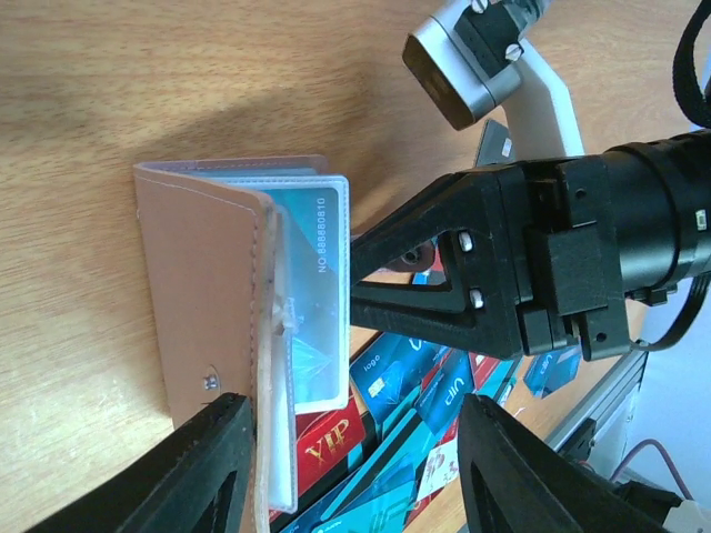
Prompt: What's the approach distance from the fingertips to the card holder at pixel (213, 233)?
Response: 0.026 m.

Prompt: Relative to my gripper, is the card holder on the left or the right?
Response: Left.

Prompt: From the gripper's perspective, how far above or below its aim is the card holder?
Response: Up by 0.033 m.

